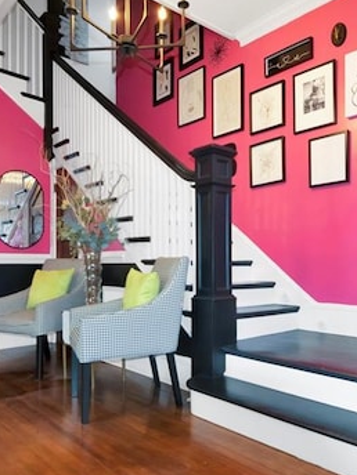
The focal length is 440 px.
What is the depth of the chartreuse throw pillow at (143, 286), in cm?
291.2
